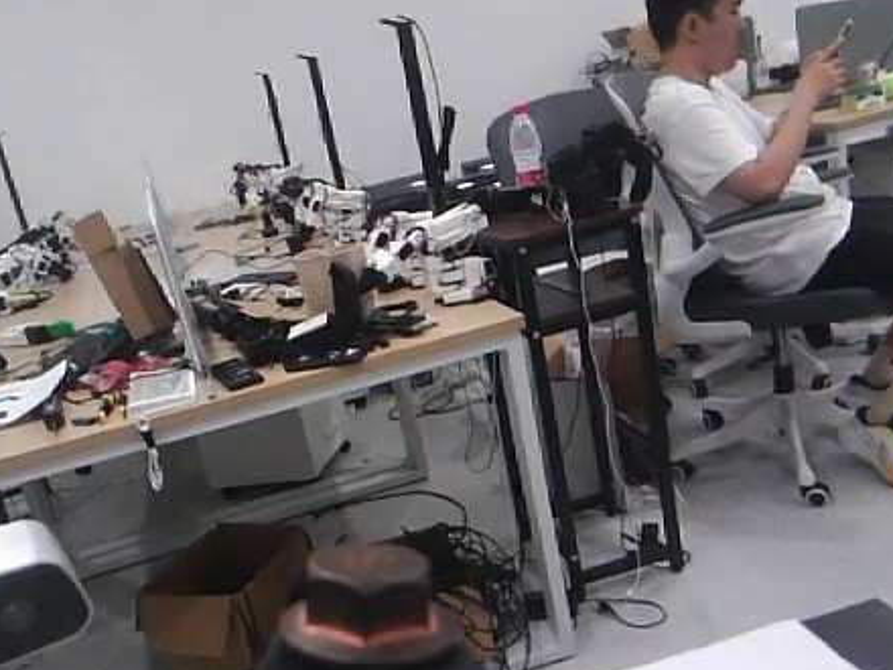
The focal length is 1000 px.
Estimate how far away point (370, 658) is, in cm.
10.9
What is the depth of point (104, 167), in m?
4.258
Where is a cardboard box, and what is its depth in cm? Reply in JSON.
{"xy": [212, 610], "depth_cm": 206.1}
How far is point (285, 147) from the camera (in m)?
4.278
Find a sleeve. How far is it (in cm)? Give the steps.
Position in the image: (703, 145)
Endpoints: (677, 108), (726, 176)
Size in pixels = √((726 - 677)² + (176 - 108)²) = 84 px
True size ≈ 18.5 cm
Depth = focal length × true size / size in pixels = 1000 × 18.5 / 84 = 220.2 cm
